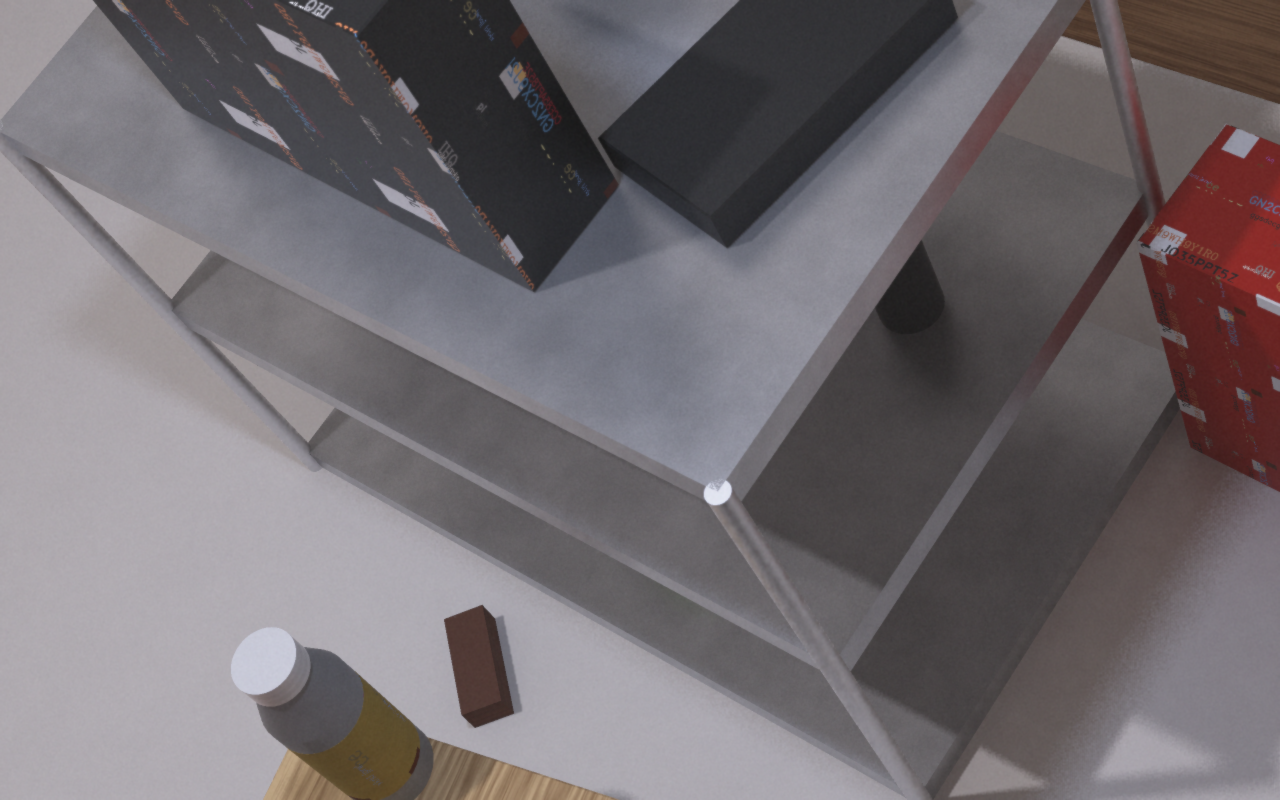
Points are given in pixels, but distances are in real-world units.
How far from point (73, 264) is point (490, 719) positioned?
0.477 m

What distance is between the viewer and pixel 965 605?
1.043 m

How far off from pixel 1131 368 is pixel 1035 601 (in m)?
0.134

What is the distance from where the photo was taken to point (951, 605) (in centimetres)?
104.5

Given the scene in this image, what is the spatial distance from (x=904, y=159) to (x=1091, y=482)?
12.22 inches

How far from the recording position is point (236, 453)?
4.166 ft

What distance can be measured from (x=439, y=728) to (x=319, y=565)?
0.135m

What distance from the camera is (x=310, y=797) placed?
99.2 cm

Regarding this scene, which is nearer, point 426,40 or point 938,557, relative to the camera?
point 426,40

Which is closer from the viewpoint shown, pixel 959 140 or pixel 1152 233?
pixel 959 140

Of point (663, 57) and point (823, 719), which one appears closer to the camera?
point (663, 57)

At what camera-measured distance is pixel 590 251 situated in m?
0.828

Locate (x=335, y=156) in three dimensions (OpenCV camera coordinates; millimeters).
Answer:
(-120, -96, 846)

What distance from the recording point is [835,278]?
78.3 cm

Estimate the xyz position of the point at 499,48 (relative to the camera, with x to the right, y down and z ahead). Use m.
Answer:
(-0.049, -0.123, 0.755)

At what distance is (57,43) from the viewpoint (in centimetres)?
151.5

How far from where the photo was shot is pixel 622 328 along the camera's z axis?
80.4cm

